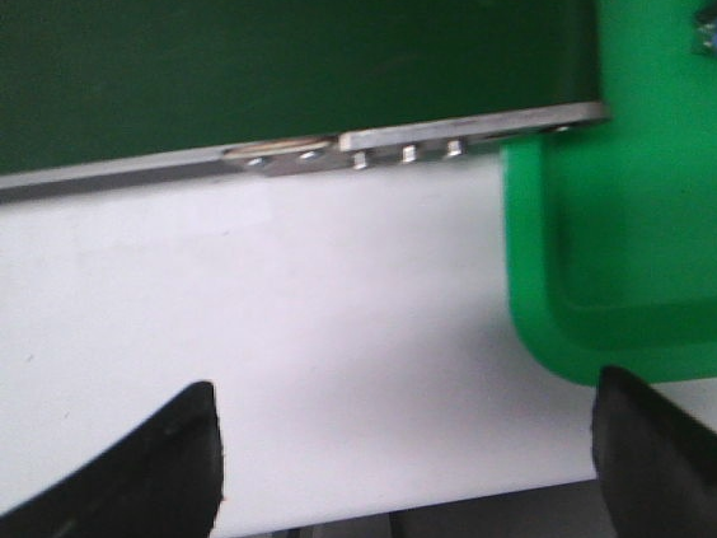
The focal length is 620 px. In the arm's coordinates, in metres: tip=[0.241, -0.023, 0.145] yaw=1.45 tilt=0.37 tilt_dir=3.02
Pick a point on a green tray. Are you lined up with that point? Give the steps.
Green tray: at (659, 223)
Going straight down, the gripper lands at: (415, 332)
Offset right in the image: about 0.101 m
Offset up in the image: about 0.042 m
Image right, in the arm's axes = (cos(yaw), sin(yaw)) = (cos(1.45), sin(1.45)) = (0.121, 0.993)
Image up, in the arm's axes = (-sin(yaw), cos(yaw)) = (-0.993, 0.121)
Move = offset right * image right + offset up * image up = 0.101 * (0.121, 0.993) + 0.042 * (-0.993, 0.121) = (-0.029, 0.105) m
New position = tip + move = (0.241, -0.023) + (-0.029, 0.105) = (0.212, 0.082) m
Distance to move = sqrt((-0.029)^2 + 0.105^2) = 0.109 m
Lined up (within 0.02 m)? 0.109 >= 0.02, so no
